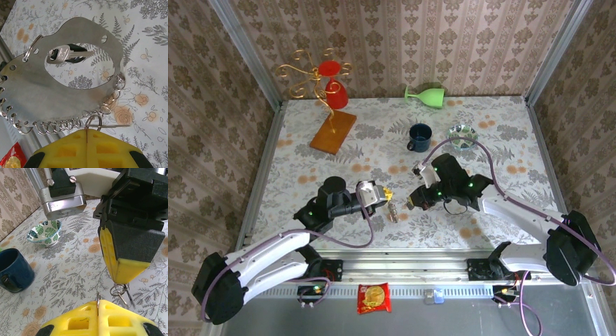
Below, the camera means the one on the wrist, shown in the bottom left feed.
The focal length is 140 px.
Is the blue mug @ <6, 270> leftwards compared to the claw? Answer yes or no. Answer: yes
Determine if the end effector, advanced 0.4 m along its pointing direction, would still be short of the blue mug @ <6, 270>. Answer yes or no. Answer: no
